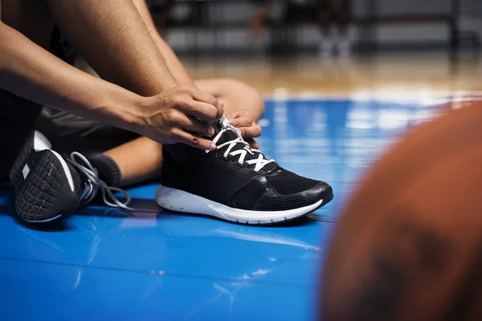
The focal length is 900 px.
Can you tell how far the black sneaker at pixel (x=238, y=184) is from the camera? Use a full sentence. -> The black sneaker at pixel (x=238, y=184) appears at a camera distance of 1.43 m.
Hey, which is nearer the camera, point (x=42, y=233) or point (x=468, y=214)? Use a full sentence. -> Weighing point (x=42, y=233) against point (x=468, y=214) for camera distance, the nearer is point (x=468, y=214).
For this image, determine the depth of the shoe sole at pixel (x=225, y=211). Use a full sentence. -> The z-distance from the camera to the shoe sole at pixel (x=225, y=211) is 1.45 m.
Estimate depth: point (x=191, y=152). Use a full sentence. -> In camera coordinates, point (x=191, y=152) has a depth of 1.45 m.
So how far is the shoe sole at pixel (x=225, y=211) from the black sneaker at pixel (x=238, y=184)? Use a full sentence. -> The distance separating the shoe sole at pixel (x=225, y=211) and the black sneaker at pixel (x=238, y=184) is roughly 0.05 m.
